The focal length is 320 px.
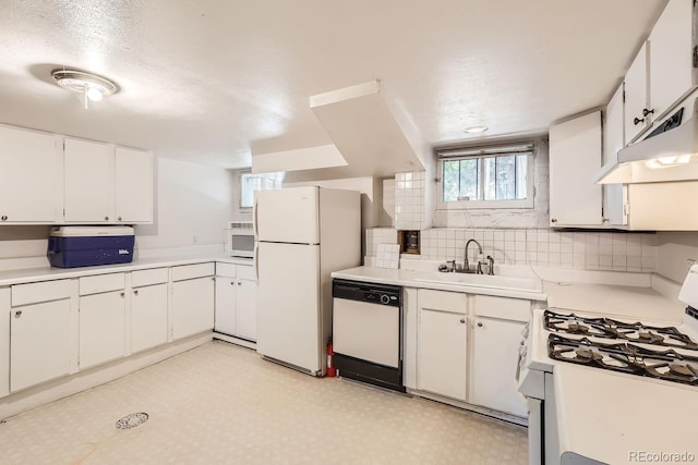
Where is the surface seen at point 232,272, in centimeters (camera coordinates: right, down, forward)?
(-130, 45, 359)

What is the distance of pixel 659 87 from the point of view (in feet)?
3.87

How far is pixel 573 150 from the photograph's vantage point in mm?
2227

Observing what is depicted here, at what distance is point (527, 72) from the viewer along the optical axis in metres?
1.71

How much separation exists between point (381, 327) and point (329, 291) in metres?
0.61

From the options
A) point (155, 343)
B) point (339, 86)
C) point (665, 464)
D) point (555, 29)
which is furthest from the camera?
point (155, 343)

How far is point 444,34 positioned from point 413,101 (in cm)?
76

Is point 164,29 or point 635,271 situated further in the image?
point 635,271

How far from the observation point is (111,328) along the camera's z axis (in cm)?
281

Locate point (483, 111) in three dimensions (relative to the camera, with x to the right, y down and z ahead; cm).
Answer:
(94, -85, 225)

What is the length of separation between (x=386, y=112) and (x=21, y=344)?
10.1ft

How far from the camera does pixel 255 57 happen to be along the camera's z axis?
5.28ft

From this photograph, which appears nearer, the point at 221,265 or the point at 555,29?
the point at 555,29

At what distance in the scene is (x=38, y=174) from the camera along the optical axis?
2.67 metres

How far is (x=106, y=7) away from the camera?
122 cm

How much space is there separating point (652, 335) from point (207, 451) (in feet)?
7.59

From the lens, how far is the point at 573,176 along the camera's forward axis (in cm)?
222

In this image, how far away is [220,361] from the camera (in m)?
3.17

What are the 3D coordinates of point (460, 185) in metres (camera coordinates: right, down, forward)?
(1.10, -0.46, 3.17)

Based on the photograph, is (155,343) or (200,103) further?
(155,343)

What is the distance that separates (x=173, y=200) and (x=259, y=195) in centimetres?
161

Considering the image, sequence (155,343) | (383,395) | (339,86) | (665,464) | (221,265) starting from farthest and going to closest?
1. (221,265)
2. (155,343)
3. (383,395)
4. (339,86)
5. (665,464)

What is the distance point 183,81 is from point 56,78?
0.66 metres
